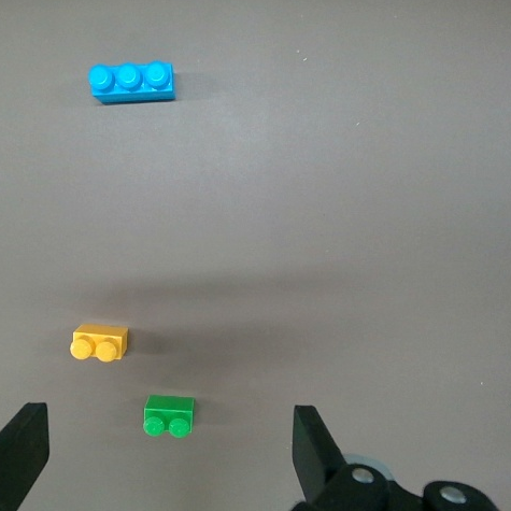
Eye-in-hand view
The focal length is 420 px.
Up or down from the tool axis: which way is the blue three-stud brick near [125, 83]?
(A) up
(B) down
(A)
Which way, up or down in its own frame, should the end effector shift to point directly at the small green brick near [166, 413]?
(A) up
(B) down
(B)
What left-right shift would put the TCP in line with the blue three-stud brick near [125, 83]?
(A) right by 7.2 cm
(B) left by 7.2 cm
(B)
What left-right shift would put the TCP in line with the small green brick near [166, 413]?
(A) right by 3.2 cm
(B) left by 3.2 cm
(B)
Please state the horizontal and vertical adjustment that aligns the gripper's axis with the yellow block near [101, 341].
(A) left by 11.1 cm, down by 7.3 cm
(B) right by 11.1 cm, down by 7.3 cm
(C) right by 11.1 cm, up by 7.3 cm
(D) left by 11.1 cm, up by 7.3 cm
(A)
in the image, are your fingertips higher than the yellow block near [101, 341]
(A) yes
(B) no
(B)
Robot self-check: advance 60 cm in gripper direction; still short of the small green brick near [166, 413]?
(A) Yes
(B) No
(B)
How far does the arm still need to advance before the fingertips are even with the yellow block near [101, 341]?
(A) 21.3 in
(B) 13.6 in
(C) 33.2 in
(B)
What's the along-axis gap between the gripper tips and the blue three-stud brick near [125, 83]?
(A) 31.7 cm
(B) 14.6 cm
(A)
